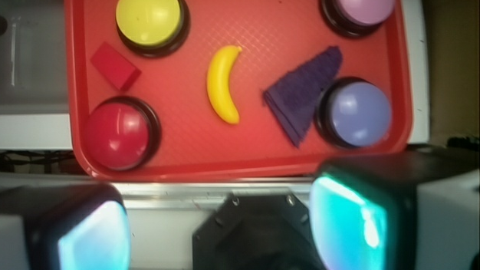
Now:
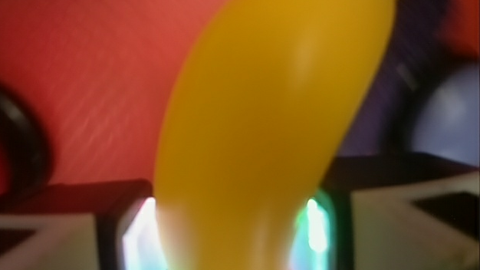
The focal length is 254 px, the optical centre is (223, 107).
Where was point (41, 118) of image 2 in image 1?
[162, 119]
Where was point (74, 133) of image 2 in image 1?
[176, 126]
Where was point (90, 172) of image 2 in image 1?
[181, 146]
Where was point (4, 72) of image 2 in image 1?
[148, 99]
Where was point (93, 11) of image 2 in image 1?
[190, 74]
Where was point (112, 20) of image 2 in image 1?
[197, 78]
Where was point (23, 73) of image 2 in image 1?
[157, 99]
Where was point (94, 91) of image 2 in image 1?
[187, 106]
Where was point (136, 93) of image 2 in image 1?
[204, 107]
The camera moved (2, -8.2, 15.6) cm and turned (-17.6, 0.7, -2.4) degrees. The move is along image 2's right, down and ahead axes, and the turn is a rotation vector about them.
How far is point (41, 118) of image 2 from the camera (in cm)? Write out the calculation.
Match in image 1: (162, 119)
Lens distortion: too large to triangulate
Depth by eye ≈ 12.1 cm
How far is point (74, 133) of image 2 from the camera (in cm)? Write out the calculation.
Match in image 1: (176, 126)
Lens distortion: small
Without the rotation = (176, 126) rotated by (17.6, -0.7, 2.4) degrees = (172, 45)
Shift in x = 172 − 74 = 98 px
Pixels from centre = 172 − 223 = -51 px
Depth = (focal length × move right − pixels from centre × move ahead) / shift = (254 × 2 − (-51) × 15.6) / 98 = (508 − (-795.6)) / 98 = 1303.6 / 98 = 13.3 cm
